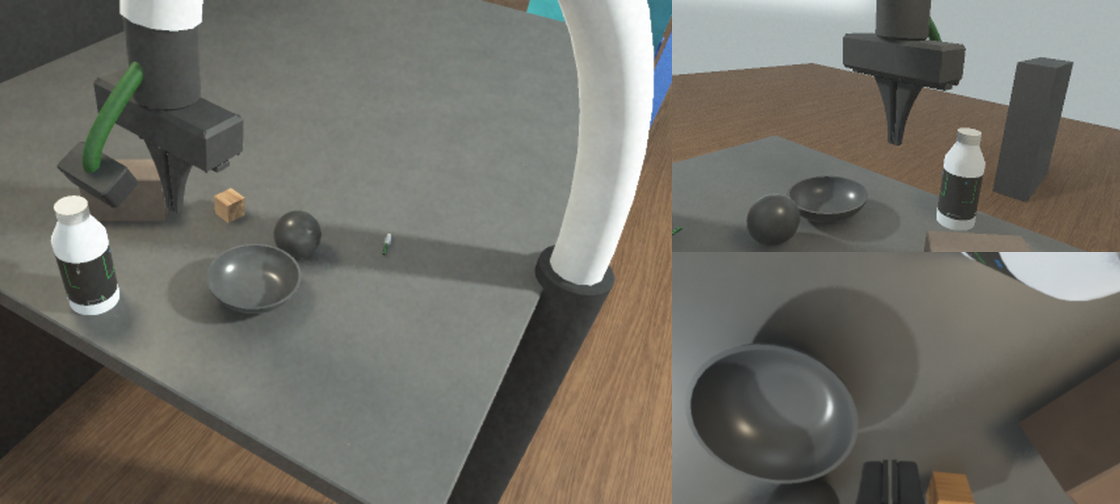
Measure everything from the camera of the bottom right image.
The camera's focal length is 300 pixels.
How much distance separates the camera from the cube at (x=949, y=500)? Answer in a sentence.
The distance between the lens and the cube at (x=949, y=500) is 227 millimetres.
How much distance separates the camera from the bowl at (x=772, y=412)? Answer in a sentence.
The distance between the lens and the bowl at (x=772, y=412) is 210 millimetres.
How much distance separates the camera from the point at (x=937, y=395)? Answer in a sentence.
The distance between the lens and the point at (x=937, y=395) is 215 millimetres.
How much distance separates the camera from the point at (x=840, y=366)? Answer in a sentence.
The distance between the lens and the point at (x=840, y=366) is 200 millimetres.
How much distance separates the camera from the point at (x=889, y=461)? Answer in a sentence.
The distance between the lens and the point at (x=889, y=461) is 242 millimetres.
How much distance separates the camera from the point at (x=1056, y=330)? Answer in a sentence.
The distance between the lens and the point at (x=1056, y=330) is 195 millimetres.
